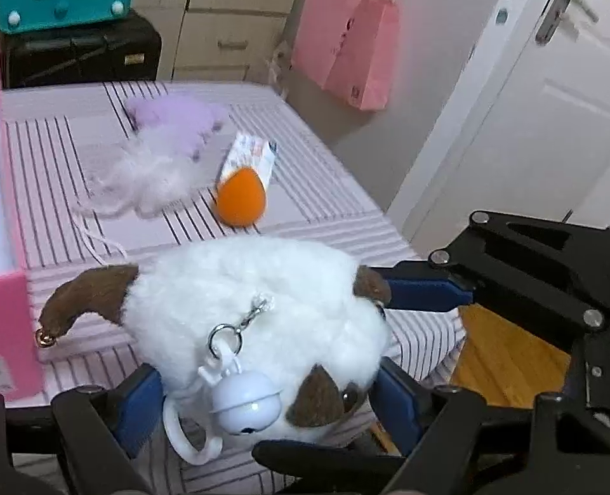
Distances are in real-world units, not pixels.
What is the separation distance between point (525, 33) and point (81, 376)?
1036 millimetres

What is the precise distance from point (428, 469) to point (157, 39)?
3.493 feet

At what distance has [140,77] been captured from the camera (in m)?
0.982

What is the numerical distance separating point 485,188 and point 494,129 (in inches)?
8.64

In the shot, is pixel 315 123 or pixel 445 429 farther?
pixel 315 123

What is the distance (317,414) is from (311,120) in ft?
4.210

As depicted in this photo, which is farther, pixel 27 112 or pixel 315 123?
pixel 315 123

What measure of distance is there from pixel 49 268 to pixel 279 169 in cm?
25.1

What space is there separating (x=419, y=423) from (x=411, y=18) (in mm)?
1060

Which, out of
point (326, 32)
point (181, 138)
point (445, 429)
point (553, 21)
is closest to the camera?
point (445, 429)

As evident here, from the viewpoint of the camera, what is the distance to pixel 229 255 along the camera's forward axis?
5.80 inches

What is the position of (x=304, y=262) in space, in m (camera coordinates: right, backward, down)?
(0.000, -0.148, 0.005)

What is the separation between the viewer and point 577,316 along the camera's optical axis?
13.9 cm

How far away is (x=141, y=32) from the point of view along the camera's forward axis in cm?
92.2

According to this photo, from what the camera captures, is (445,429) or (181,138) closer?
(445,429)

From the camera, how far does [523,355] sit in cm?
140.7

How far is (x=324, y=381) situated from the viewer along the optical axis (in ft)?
0.443

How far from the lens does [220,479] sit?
9.62 inches

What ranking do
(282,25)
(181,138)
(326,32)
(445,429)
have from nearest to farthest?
(445,429)
(181,138)
(326,32)
(282,25)

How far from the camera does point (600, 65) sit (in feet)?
3.461

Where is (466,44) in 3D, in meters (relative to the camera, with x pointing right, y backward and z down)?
(0.342, -0.881, -0.420)

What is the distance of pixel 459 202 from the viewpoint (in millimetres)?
1257

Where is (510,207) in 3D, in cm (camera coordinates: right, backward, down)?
(64.5, -138.7, -12.7)
